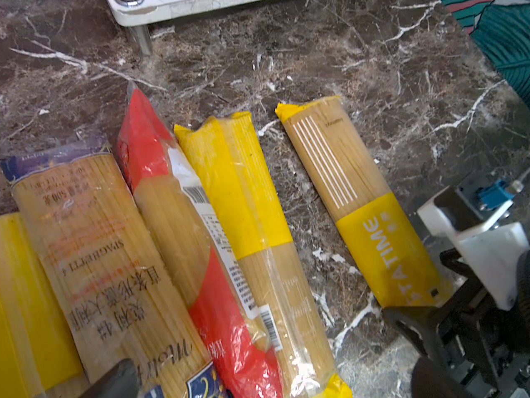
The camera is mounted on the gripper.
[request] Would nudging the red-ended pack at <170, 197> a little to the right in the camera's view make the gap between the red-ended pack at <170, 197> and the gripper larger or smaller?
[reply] smaller
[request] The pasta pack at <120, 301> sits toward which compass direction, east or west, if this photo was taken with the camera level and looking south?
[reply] east
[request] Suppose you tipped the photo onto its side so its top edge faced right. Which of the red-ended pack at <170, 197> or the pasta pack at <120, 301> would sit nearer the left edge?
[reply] the pasta pack
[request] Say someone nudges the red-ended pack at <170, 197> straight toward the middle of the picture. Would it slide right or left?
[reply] right
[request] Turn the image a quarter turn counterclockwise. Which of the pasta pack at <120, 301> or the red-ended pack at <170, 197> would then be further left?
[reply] the red-ended pack
